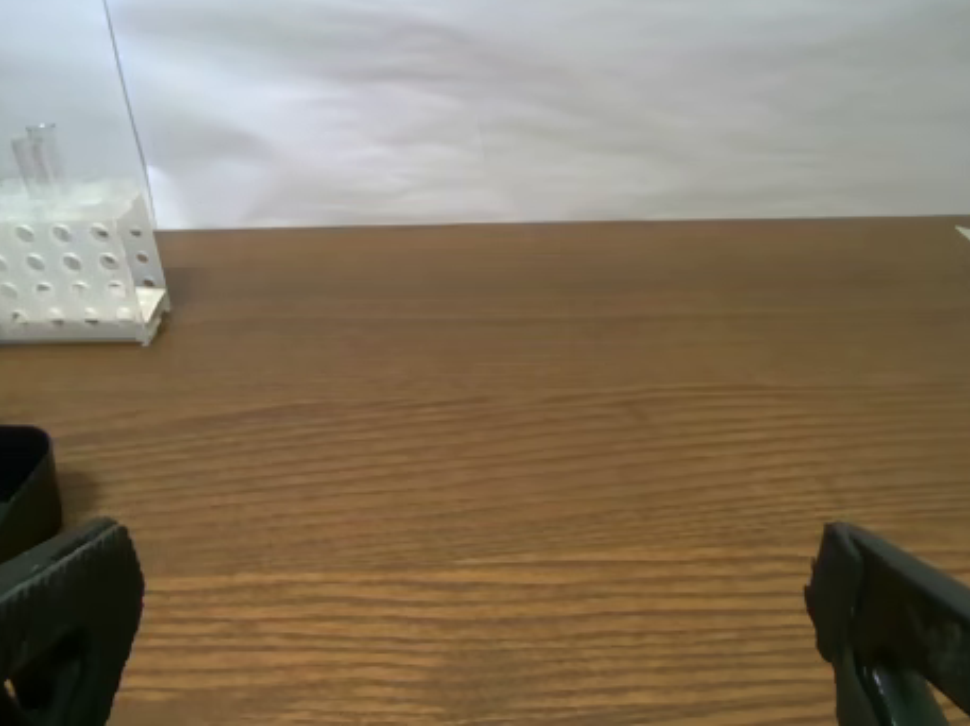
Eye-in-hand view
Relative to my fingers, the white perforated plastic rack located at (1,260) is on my left.
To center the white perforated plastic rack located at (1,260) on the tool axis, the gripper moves 29.7 centimetres to the left and 7.9 centimetres down.
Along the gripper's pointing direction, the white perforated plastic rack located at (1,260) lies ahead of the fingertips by 32.2 centimetres.
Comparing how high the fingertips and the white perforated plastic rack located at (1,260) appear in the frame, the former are lower.
